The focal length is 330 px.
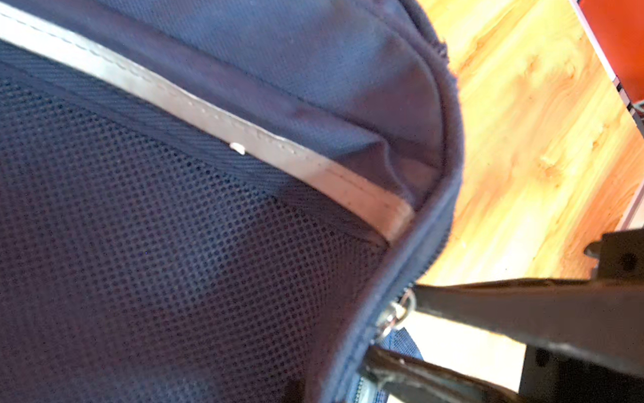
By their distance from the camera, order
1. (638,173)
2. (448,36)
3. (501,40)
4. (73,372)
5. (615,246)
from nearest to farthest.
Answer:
(73,372), (615,246), (448,36), (501,40), (638,173)

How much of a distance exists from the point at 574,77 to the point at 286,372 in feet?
1.473

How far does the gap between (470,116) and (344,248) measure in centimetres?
27.7

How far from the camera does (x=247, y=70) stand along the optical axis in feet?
0.300

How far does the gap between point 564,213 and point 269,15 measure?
0.391m

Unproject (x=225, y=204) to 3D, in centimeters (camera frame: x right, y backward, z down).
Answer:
(-2.7, -9.3, 0.1)

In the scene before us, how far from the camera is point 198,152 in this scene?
3.67 inches

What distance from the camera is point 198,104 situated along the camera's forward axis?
0.296 feet

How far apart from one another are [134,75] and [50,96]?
2.8cm

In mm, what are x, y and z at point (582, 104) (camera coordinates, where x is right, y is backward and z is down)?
(292, -388, -101)

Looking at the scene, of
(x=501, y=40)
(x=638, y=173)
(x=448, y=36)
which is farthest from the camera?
(x=638, y=173)

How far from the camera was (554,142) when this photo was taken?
365 mm

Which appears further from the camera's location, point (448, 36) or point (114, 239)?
point (448, 36)

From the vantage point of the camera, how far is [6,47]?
0.294ft

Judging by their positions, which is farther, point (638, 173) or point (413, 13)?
point (638, 173)

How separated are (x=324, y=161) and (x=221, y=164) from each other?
0.095ft

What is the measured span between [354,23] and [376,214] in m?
0.047

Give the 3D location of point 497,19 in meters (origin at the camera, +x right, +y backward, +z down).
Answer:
(0.175, -0.343, -0.169)

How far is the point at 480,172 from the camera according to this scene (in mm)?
321

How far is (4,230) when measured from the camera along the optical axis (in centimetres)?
8.8

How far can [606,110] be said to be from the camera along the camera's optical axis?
0.406 meters

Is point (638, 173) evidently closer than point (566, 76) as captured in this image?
No

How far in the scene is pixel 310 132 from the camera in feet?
0.292
